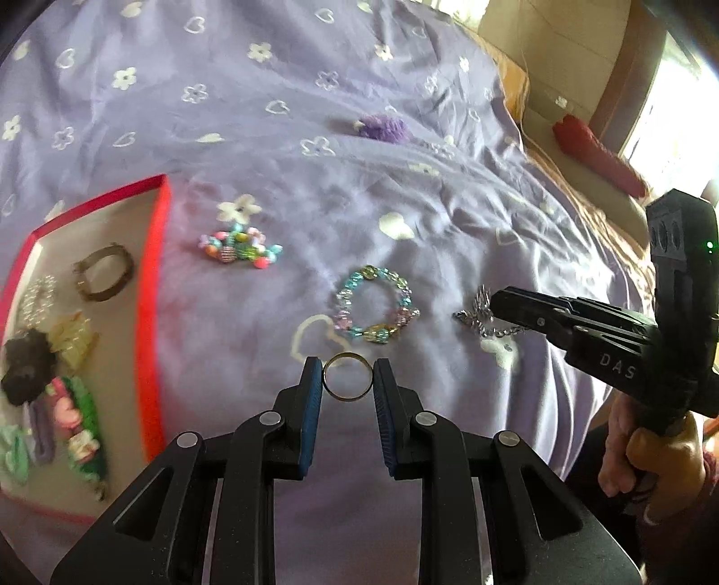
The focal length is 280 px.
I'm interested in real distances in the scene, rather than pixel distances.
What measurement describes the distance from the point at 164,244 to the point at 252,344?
12.7 centimetres

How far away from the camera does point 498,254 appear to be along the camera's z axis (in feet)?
0.842

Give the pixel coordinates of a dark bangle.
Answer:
(104, 279)

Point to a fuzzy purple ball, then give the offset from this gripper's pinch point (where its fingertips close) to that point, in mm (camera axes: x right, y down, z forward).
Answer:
(382, 128), offset (53, -281, 221)

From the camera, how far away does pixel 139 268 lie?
0.176 m

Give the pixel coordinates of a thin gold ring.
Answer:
[348,377]

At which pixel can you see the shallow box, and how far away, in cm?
(148,314), 14.2 cm

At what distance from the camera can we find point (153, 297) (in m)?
0.156

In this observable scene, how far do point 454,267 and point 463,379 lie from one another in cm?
10.7

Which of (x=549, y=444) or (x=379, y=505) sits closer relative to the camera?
(x=379, y=505)

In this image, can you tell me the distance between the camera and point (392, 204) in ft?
0.898

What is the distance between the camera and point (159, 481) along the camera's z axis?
4.7 centimetres

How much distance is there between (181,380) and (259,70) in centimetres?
49.7

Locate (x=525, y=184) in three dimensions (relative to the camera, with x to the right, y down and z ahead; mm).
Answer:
(421, -264, 517)

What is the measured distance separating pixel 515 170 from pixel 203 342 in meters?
0.730

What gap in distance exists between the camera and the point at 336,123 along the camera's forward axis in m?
0.379

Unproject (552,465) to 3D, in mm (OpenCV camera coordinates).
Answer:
(162, 134, 142)

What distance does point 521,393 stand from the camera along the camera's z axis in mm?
159

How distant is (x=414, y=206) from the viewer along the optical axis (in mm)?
280

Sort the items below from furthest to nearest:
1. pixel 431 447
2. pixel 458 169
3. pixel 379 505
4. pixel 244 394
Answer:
1. pixel 458 169
2. pixel 244 394
3. pixel 379 505
4. pixel 431 447

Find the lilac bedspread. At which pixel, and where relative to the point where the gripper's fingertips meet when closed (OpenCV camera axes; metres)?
(269, 134), offset (-0.102, -0.247, 0.181)

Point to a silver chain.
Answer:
(476, 315)

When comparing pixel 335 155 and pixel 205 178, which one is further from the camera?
pixel 335 155
